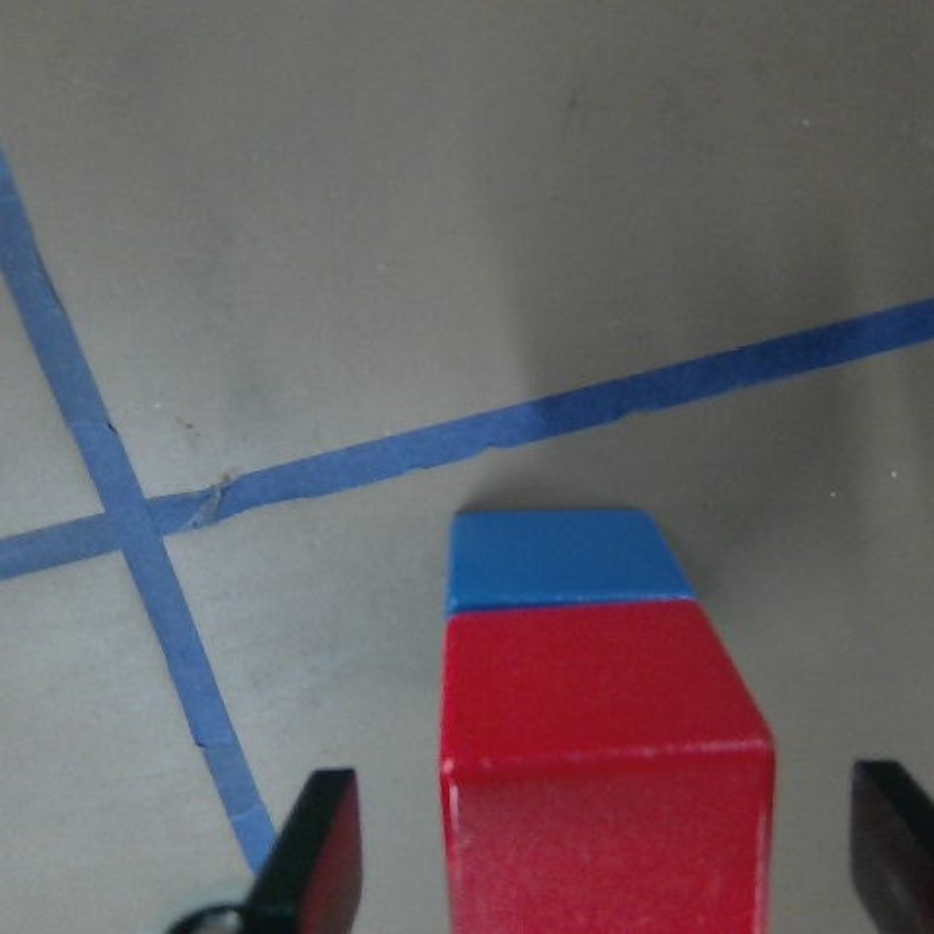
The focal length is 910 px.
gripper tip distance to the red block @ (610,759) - 3.5 cm
